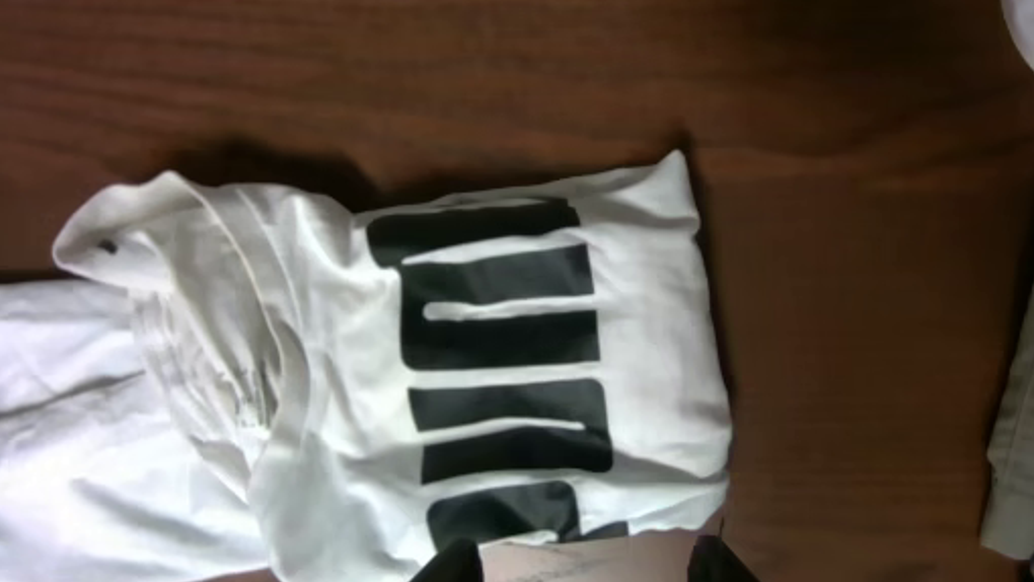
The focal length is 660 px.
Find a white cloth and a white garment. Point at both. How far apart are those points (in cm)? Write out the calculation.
White cloth: at (94, 516), depth: about 31.6 cm
White garment: at (345, 392), depth: about 28.5 cm
Offset in the image plane: about 14.8 cm
Depth offset = 31.6 - 28.5 = 3.1 cm
Straight-line distance = sqrt(offset in the image plane^2 + depth offset^2) = sqrt(14.8^2 + 3.1^2) = 15.1 cm
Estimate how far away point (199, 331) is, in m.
0.284
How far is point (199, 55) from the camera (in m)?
0.293
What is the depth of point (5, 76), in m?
0.296
